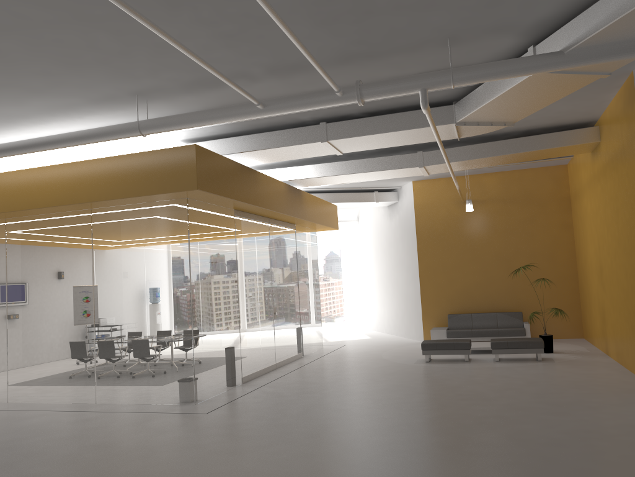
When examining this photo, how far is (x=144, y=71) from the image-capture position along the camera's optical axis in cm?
677

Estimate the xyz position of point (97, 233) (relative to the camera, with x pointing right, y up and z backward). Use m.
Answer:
(-3.76, 0.09, -9.38)

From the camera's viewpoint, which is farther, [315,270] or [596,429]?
[315,270]

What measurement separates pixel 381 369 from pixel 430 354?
4.10 ft

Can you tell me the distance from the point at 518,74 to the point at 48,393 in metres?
8.89

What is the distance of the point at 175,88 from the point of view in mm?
7391

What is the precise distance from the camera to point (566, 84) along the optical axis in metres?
6.96

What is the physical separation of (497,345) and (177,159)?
23.7ft

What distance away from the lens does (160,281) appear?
352 inches

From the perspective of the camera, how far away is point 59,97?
7470mm

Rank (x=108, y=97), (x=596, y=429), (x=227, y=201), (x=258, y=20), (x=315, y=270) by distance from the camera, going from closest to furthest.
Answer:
(x=258, y=20) → (x=596, y=429) → (x=108, y=97) → (x=227, y=201) → (x=315, y=270)

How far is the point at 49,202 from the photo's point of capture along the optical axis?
9070 mm

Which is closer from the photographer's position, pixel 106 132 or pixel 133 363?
pixel 106 132

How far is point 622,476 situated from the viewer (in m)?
4.71

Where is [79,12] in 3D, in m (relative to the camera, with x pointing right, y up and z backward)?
(-2.28, 2.16, -5.26)

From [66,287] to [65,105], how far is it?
10.9ft

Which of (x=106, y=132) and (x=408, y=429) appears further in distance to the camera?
(x=106, y=132)

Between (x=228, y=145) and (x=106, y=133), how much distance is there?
93.4 inches

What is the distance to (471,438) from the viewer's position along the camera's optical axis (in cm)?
603

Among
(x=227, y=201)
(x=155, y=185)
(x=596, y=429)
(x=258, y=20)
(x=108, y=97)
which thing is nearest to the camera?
(x=258, y=20)

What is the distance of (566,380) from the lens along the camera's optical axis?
8.88 m

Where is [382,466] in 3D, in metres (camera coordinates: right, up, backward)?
(0.63, -2.20, -5.31)

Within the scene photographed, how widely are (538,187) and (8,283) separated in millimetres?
12491
